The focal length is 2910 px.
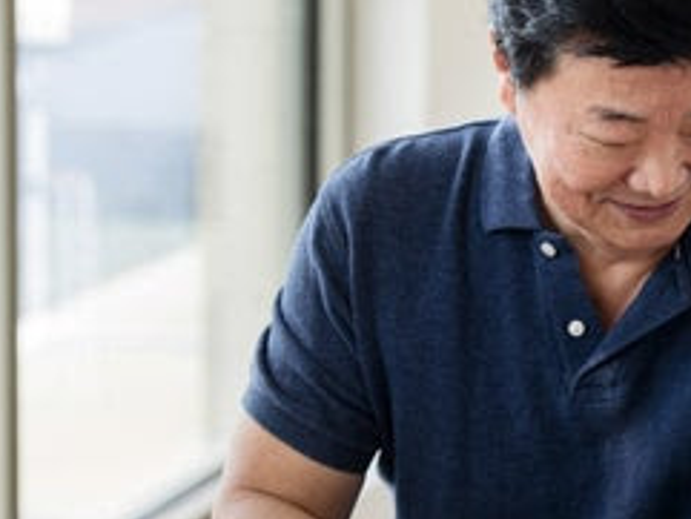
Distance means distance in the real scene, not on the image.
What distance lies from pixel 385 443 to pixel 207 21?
6.34ft

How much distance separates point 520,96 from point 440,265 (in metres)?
0.16

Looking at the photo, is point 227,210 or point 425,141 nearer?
point 425,141

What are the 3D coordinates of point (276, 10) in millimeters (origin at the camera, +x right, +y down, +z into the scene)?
(-103, -374, 4383)

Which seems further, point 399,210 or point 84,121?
point 84,121

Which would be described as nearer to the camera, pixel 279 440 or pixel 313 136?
pixel 279 440

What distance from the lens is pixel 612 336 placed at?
222 centimetres

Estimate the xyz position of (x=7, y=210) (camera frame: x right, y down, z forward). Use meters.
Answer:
(-0.41, -0.06, 3.52)

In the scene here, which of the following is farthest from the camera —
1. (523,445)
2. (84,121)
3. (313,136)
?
(313,136)

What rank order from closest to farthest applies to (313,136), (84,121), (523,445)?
1. (523,445)
2. (84,121)
3. (313,136)

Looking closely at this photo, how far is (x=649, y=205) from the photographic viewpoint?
85.8 inches

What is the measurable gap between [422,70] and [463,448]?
2220mm

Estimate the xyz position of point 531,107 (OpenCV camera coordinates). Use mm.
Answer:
(141, -114, 2200)

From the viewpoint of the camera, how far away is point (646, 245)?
7.26ft

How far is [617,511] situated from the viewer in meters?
2.22

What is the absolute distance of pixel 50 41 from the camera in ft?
12.1

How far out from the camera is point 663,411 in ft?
7.26

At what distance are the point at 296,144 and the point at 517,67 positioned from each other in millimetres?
2284

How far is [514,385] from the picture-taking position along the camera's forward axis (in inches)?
88.9

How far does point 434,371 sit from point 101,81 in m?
1.67

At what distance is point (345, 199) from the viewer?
2.31 metres

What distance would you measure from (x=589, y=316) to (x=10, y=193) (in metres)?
1.43

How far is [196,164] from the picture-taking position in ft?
13.7
